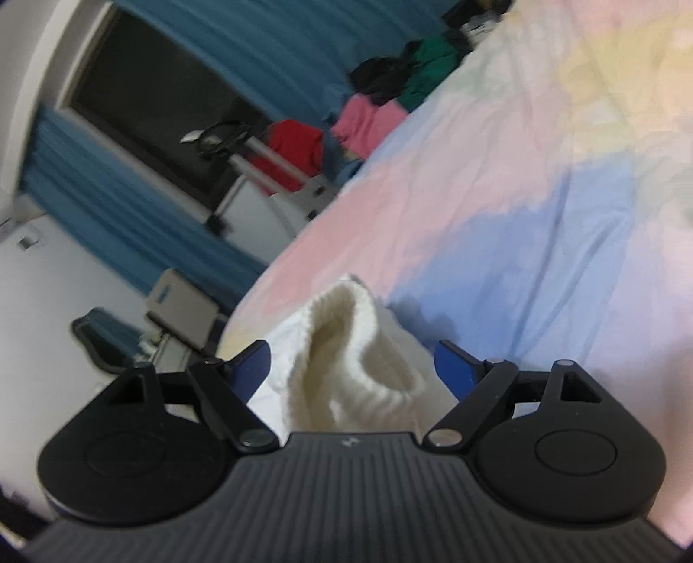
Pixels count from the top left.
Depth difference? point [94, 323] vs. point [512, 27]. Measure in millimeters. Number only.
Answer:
1137
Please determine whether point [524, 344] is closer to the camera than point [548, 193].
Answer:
yes
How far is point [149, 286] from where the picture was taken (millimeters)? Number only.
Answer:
1958
